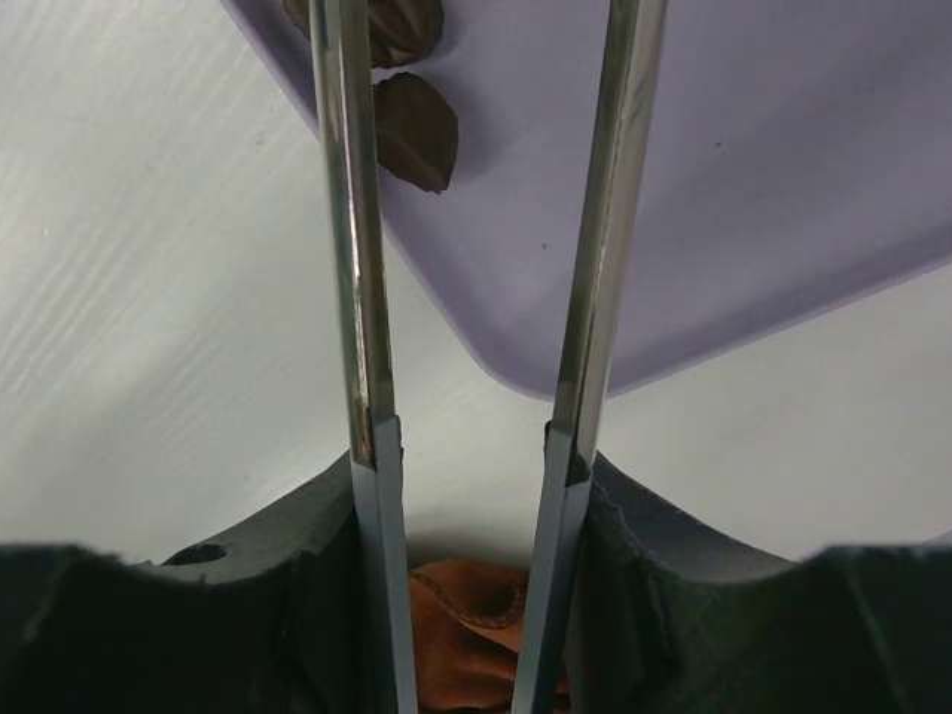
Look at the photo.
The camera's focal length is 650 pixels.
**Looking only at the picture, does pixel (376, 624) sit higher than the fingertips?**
No.

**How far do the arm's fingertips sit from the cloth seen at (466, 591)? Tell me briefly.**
Straight-line range from the fingertips to the cloth: 0.124 m.

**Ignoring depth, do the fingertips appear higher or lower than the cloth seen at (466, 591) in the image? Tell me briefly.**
The fingertips are higher in the image.

